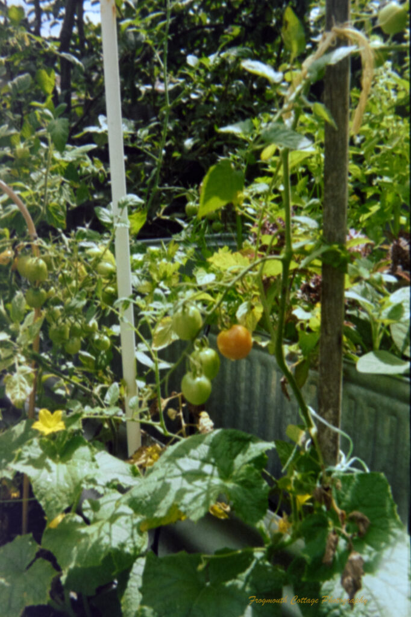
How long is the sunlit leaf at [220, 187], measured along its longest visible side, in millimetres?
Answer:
About 78 mm.
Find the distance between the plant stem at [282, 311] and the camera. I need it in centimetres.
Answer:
About 95.0 cm.
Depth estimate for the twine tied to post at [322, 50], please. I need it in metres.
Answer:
About 0.859 m.
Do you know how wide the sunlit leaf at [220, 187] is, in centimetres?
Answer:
About 5.2 cm.
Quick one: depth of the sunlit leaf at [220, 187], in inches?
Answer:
About 35.2 in.
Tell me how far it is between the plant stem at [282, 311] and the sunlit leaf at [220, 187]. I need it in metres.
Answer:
About 0.190 m.
